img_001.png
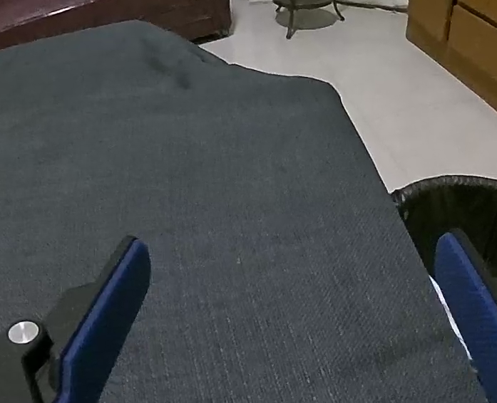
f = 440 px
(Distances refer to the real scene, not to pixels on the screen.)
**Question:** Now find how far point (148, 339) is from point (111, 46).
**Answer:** 41.9cm.

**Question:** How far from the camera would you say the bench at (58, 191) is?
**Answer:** 30.0cm.

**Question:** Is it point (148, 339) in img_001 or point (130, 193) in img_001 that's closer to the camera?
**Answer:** Point (148, 339) in img_001.

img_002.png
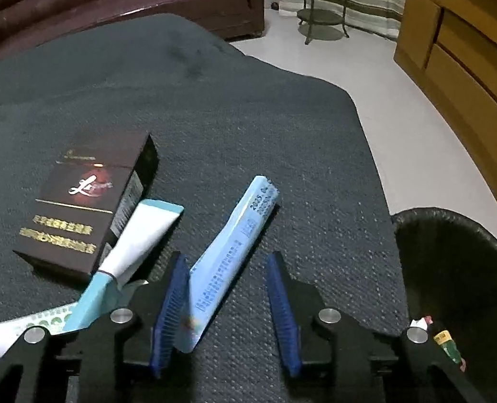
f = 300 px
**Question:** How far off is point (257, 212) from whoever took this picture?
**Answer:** 13.3cm.

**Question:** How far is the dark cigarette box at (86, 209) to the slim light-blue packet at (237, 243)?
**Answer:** 7.4cm.

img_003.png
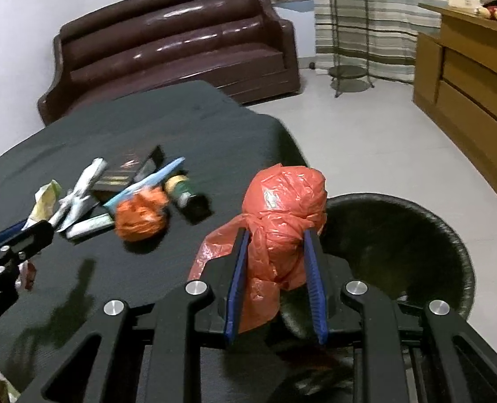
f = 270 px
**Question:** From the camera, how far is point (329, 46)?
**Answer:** 185.0cm.

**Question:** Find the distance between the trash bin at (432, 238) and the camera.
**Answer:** 30.2cm.

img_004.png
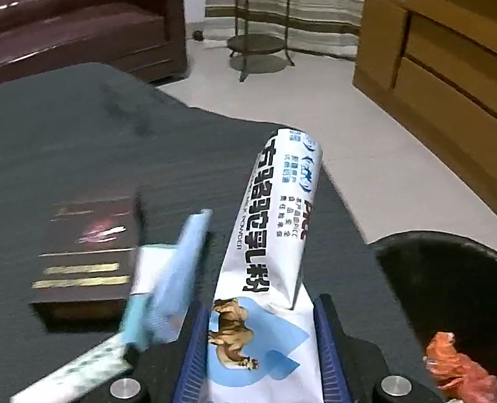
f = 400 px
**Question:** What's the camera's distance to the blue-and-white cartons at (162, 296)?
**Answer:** 17.6cm.

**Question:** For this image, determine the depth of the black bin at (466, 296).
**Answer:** 37.4cm.

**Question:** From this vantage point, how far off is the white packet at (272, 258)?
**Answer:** 10.7cm.

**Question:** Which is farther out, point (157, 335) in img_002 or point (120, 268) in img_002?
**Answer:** Point (120, 268) in img_002.

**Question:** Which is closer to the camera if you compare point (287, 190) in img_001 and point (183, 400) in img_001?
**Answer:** Point (183, 400) in img_001.

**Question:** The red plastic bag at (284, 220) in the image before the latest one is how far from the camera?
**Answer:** 11.4cm.

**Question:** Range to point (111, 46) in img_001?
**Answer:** 51.5cm.

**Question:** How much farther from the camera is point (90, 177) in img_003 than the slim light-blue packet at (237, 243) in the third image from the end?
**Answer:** 14.5cm.

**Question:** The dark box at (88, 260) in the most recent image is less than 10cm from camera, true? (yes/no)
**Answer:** No.

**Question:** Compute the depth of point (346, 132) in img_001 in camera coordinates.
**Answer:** 32.8cm.

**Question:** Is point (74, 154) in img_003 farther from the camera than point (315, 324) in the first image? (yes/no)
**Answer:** Yes.

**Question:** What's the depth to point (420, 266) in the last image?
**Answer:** 37.8cm.

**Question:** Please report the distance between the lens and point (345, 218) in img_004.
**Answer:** 25.0cm.

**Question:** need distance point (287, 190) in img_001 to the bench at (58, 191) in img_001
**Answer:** 16.5cm.

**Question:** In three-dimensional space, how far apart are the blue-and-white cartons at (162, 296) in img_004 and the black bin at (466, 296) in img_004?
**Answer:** 34.3cm.

